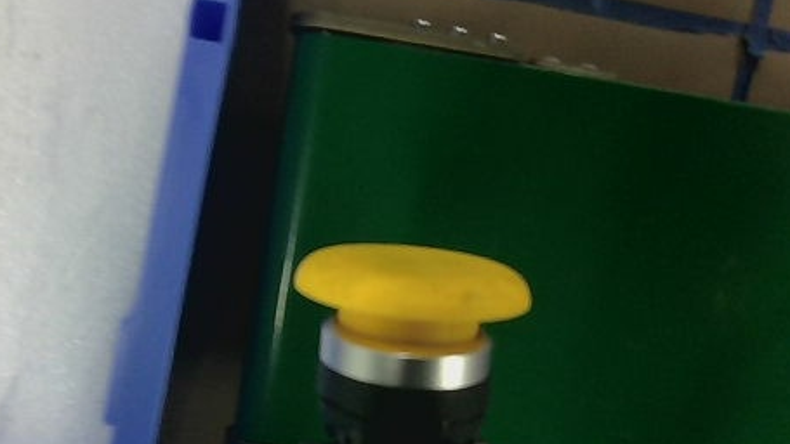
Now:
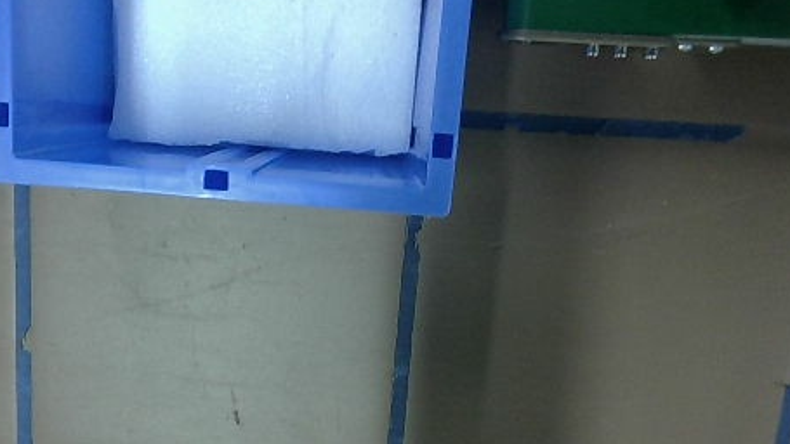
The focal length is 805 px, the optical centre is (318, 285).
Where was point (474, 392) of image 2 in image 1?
out of view
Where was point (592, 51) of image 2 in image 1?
out of view
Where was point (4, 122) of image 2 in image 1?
out of view
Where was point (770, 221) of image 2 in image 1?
out of view
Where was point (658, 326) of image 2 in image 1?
out of view
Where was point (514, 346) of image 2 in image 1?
out of view
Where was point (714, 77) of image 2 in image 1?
out of view
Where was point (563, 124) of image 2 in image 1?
out of view
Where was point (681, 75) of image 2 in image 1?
hidden
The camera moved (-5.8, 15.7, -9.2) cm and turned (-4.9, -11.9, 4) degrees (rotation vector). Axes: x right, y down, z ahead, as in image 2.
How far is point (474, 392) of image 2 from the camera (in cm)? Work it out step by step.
Match in image 1: out of view, so can't triangulate
Estimated depth ~ 50.4 cm
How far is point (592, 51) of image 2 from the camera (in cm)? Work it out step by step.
Match in image 1: out of view, so can't triangulate
Estimated depth ~ 39.9 cm
